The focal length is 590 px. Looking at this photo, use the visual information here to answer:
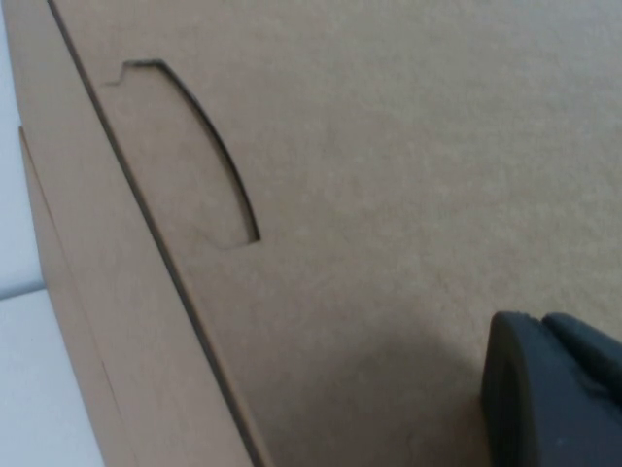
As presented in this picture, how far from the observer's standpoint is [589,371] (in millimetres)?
89

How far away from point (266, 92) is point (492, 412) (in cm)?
9.4

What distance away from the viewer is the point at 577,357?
93mm

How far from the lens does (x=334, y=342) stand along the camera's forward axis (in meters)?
0.11

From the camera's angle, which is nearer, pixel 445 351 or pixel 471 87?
pixel 445 351

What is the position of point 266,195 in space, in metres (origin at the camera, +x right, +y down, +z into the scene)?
(-0.010, -0.010, 0.132)

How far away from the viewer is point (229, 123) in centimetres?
14.4

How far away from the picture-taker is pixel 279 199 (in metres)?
0.13

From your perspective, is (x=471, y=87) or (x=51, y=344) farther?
(x=51, y=344)

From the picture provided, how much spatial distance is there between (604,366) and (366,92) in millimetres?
98

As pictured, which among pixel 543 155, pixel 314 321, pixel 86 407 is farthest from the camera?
pixel 86 407

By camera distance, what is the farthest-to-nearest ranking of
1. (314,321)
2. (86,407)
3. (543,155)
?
(86,407)
(543,155)
(314,321)

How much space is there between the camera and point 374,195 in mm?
139

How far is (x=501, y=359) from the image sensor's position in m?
0.10

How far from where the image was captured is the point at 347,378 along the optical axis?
0.11 metres

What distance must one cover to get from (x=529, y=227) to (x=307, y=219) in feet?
0.18

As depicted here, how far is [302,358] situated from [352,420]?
0.047 ft

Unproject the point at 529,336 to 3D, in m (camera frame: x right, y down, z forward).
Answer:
(0.036, 0.016, 0.100)

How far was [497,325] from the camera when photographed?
0.369 ft

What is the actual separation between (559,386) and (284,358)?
0.161ft

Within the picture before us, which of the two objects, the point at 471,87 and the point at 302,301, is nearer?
the point at 302,301

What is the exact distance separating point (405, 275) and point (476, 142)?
52 millimetres

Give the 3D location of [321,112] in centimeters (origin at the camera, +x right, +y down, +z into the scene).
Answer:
(0.2, -3.3, 15.3)
